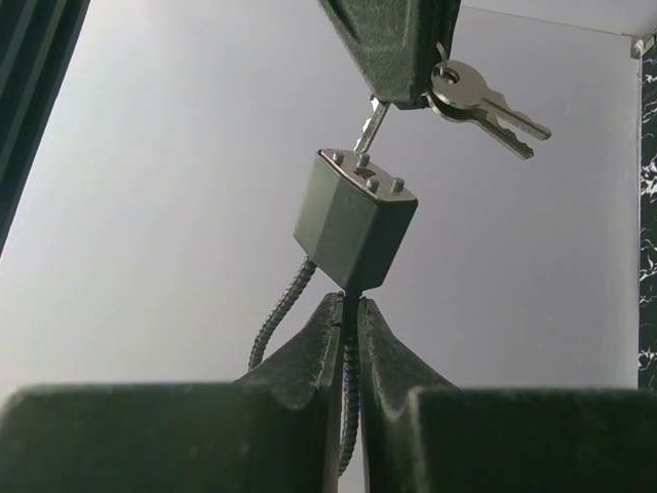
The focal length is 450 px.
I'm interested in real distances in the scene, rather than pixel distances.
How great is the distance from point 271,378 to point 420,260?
62.1cm

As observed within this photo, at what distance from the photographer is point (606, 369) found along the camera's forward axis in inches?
24.96

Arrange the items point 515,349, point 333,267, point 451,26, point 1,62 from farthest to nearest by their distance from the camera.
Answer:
point 1,62 → point 515,349 → point 333,267 → point 451,26

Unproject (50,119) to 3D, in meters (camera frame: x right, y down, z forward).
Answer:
(-0.445, -0.204, 0.740)

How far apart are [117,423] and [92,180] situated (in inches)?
30.62

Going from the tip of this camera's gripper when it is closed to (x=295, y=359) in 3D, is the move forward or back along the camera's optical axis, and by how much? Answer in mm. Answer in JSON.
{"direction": "back", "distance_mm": 60}

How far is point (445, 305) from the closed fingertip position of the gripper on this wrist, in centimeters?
54.7

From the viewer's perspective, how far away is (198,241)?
0.692 m

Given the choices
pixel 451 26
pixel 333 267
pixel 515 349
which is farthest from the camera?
pixel 515 349

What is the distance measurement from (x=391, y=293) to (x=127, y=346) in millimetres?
393

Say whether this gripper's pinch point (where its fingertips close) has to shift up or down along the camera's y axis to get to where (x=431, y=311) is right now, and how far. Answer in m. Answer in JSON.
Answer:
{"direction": "down", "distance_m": 0.080}

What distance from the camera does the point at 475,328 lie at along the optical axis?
655 mm

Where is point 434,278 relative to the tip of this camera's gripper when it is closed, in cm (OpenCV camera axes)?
(15.7, 3.1, 52.5)

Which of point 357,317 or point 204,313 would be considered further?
point 204,313

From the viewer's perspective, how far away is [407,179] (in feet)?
2.336

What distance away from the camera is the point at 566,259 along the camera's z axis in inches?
26.57

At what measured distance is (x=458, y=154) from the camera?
0.720m

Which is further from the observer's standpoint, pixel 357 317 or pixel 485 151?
pixel 485 151

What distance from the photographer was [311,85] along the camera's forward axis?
2.461ft

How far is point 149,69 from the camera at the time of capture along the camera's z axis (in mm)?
759

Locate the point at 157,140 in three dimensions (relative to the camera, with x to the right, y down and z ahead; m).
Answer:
(-0.272, -0.170, 0.730)

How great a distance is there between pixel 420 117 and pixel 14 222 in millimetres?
657

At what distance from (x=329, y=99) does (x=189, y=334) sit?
1.423ft

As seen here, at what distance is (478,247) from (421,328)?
0.158m

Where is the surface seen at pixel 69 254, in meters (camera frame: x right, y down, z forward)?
(-0.389, 0.012, 0.691)

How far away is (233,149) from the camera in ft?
2.379
